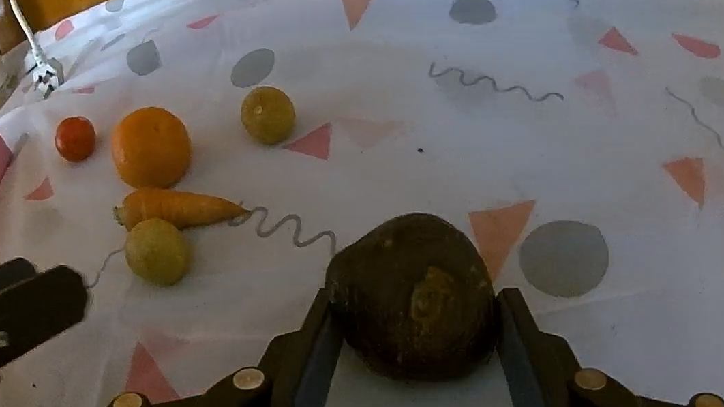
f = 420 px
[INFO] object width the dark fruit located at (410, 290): 0.042 meters
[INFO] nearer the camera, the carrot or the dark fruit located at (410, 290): the dark fruit
